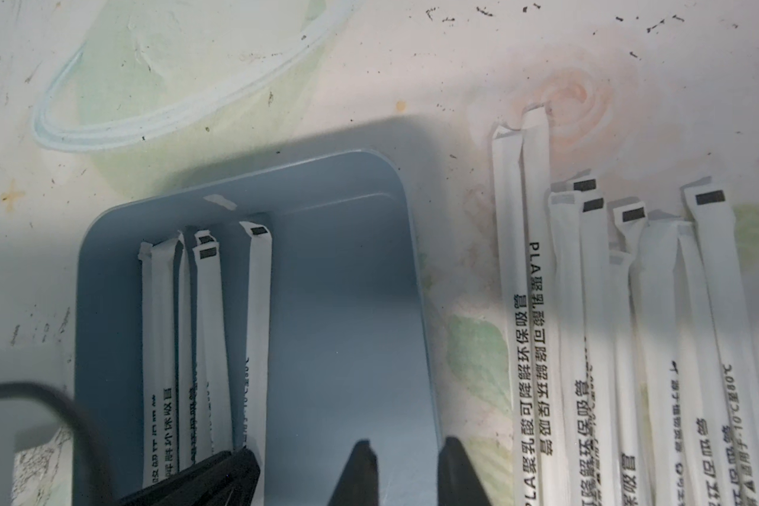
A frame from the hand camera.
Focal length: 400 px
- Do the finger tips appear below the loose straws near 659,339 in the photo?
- Yes
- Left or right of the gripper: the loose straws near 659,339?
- Right
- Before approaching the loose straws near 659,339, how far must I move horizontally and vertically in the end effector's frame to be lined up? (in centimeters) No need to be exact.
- 12 cm right and 3 cm down
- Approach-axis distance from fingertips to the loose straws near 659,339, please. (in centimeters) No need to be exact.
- ~7 cm
